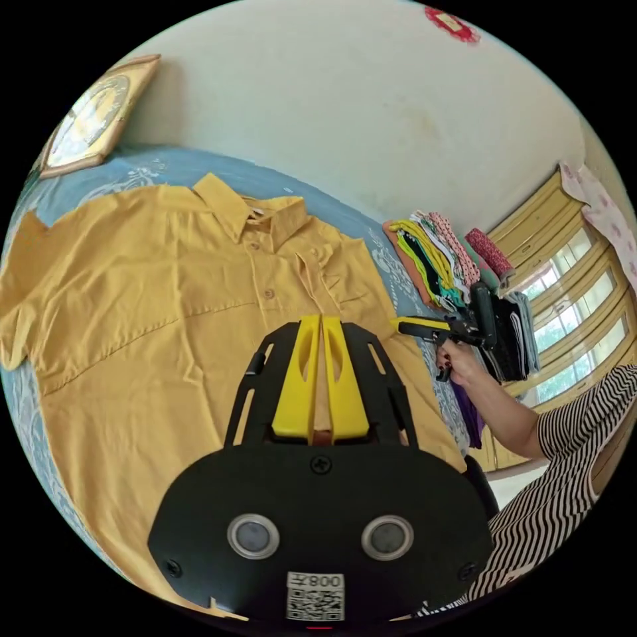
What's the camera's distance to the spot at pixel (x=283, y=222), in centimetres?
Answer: 50.2 cm
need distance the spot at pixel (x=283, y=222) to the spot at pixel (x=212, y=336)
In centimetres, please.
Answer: 39.3 cm
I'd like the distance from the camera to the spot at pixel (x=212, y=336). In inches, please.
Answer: 11.3 in
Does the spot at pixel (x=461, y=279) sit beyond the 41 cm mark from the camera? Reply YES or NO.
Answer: YES
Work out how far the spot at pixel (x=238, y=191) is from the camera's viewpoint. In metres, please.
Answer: 0.535 m
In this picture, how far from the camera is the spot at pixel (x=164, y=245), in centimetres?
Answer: 30.2 cm
